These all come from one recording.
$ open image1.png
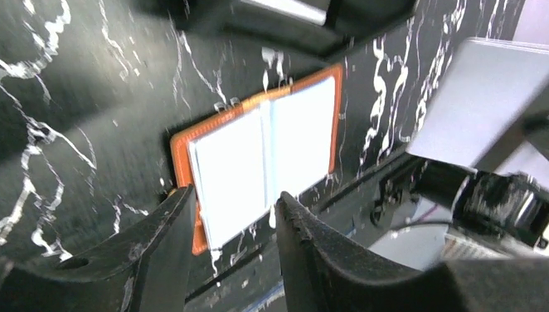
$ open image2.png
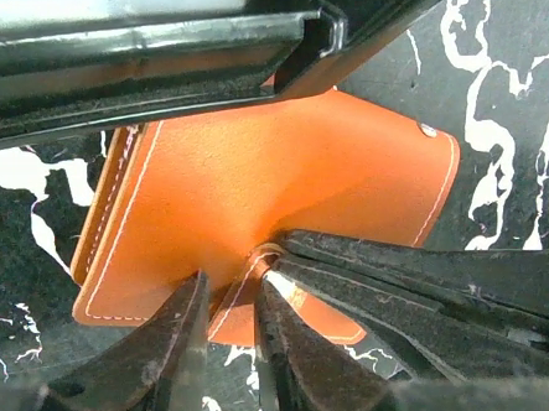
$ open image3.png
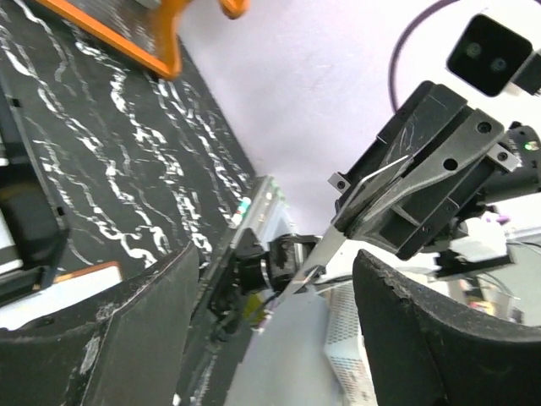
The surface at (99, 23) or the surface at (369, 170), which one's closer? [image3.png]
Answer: The surface at (369, 170), by the look of it.
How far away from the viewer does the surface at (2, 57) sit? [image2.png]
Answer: 7.3 cm, roughly.
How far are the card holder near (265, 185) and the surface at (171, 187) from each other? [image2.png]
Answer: That's roughly 2.6 cm.
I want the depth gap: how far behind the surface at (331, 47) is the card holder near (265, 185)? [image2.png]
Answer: Looks like 4.9 cm.
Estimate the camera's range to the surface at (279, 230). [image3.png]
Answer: It's about 80.9 cm away.
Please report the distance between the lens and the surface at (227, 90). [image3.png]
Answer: About 74.1 cm.
